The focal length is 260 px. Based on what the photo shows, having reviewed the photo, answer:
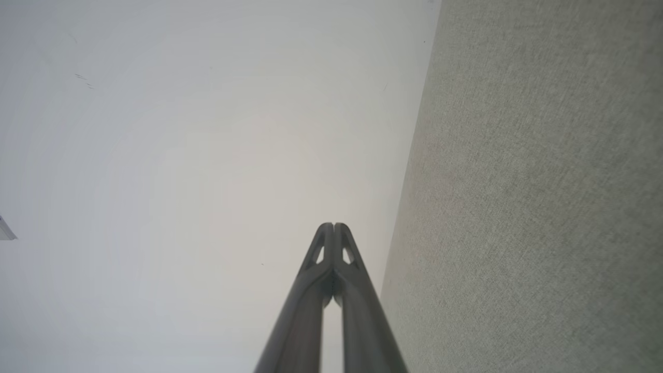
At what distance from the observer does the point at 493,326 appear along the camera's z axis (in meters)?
0.186

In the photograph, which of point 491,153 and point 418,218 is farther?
point 418,218

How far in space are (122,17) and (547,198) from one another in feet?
1.930

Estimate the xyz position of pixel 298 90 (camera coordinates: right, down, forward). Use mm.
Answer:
(-61, -179, 478)

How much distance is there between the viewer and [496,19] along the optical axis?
0.612ft

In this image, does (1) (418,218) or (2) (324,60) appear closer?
(1) (418,218)

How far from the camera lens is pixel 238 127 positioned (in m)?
0.491

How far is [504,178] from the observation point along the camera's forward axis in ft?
0.575

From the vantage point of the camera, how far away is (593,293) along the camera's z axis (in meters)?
0.117

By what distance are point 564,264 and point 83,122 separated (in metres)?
0.675

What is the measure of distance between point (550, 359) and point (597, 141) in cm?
12.2

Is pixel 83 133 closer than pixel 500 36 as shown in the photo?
No

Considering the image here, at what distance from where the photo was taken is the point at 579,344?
0.404 feet

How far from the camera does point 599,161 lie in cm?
11.3

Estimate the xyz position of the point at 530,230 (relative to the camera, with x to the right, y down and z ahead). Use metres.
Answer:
(0.121, 0.027, 0.153)

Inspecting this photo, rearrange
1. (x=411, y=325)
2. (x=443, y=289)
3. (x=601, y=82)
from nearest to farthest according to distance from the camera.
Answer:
1. (x=601, y=82)
2. (x=443, y=289)
3. (x=411, y=325)

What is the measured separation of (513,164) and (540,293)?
80 mm

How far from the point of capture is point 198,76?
44.6 cm

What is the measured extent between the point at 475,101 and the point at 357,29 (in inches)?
12.65

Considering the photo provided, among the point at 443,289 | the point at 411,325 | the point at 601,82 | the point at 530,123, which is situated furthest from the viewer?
the point at 411,325

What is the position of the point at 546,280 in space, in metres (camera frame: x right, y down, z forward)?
(0.122, 0.053, 0.142)

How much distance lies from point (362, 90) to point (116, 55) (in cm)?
42.5

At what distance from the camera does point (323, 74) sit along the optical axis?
0.472m
